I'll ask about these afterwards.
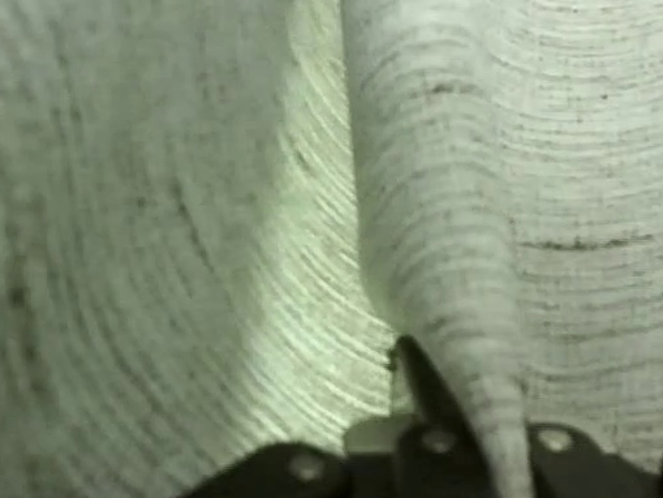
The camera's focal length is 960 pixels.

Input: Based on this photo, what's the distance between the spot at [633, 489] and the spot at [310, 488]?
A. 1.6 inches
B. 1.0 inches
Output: A. 1.6 inches
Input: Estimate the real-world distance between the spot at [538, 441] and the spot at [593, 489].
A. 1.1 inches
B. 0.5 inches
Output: B. 0.5 inches
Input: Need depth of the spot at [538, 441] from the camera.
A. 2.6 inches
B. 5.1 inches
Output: B. 5.1 inches
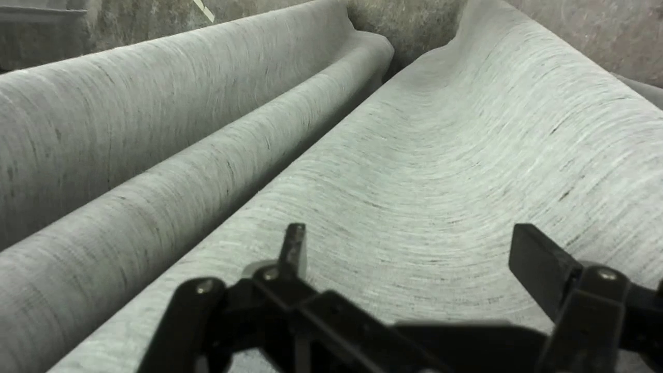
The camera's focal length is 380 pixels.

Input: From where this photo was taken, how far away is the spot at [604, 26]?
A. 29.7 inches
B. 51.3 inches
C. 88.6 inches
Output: B. 51.3 inches
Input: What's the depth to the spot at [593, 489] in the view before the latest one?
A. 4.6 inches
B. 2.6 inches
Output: A. 4.6 inches
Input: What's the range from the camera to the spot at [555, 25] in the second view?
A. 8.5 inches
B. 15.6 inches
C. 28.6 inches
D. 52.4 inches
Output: D. 52.4 inches
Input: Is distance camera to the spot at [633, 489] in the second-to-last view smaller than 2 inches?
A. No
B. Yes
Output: A. No
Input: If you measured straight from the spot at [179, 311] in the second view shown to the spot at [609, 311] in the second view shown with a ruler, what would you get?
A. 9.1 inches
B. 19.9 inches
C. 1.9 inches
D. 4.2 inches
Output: D. 4.2 inches
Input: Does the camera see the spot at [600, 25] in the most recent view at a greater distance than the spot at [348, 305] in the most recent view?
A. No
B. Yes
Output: B. Yes
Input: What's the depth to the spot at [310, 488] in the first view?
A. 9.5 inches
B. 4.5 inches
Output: B. 4.5 inches
